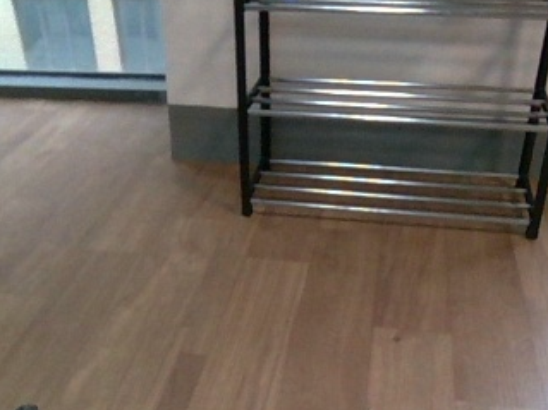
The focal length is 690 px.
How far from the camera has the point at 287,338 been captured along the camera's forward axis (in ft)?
2.994

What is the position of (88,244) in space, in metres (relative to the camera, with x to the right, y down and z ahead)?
(-0.313, 0.067, 1.150)

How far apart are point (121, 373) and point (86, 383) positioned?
0.044 m

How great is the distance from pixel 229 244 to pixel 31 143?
0.675 m

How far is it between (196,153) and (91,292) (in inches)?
19.13

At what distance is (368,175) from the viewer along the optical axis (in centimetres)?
138.2

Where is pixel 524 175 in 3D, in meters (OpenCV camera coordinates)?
(0.481, -0.055, 1.326)

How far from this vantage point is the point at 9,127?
5.473 feet

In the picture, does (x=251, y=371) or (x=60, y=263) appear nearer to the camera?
(x=251, y=371)

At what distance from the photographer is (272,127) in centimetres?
142.9

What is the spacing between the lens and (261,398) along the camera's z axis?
2.645 feet

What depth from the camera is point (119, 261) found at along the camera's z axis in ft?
3.615

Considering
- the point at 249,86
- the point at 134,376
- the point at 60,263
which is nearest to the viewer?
the point at 134,376

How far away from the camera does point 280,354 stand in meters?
0.882

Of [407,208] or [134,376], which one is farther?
[407,208]

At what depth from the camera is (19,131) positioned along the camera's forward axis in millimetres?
1644

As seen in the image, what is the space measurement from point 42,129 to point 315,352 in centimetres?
104.9

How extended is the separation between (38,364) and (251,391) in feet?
0.933

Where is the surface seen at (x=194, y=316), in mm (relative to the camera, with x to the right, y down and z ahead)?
(-112, 159, 960)

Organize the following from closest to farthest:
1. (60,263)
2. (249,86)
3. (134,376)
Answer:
(134,376), (60,263), (249,86)

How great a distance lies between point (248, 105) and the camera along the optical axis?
125.3 centimetres

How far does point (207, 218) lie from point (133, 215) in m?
0.137

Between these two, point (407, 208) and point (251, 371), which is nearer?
point (251, 371)
